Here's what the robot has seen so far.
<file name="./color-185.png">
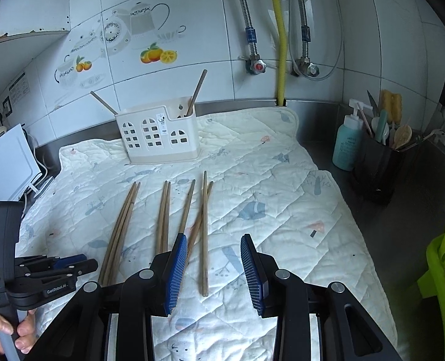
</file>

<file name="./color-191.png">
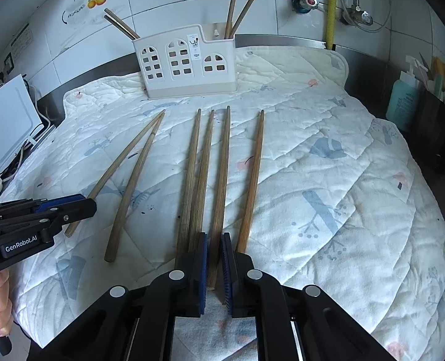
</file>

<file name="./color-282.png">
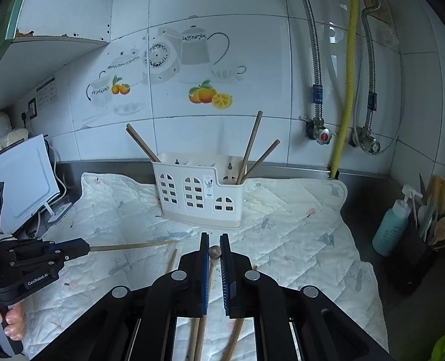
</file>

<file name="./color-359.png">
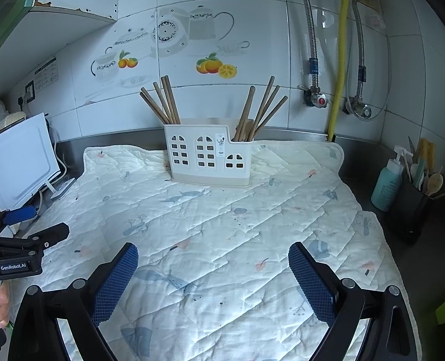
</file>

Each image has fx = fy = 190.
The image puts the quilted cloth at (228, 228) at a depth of 313 mm.
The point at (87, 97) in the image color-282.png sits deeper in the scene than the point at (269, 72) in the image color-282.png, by 73 mm.
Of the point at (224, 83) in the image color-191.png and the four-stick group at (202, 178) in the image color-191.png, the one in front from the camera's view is the four-stick group at (202, 178) in the image color-191.png.
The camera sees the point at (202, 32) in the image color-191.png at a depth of 249 mm.
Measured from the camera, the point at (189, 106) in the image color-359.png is 464 mm away.
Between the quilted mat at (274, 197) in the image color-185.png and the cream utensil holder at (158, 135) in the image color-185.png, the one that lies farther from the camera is the cream utensil holder.
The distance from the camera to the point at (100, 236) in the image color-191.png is 133 mm.
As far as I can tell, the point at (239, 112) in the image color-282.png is 409 mm from the camera.
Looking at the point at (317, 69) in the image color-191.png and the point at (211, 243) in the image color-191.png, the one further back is the point at (317, 69) in the image color-191.png.
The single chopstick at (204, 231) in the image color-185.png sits 255 mm from the camera.
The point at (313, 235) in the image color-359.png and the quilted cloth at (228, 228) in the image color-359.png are 149 mm apart.
